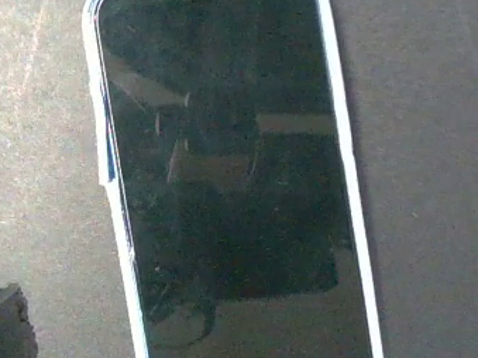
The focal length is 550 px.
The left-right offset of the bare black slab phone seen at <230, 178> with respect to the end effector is 1.4 centimetres to the left.
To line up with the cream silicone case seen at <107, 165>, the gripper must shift left.
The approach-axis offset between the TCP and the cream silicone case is 7.6 centimetres.
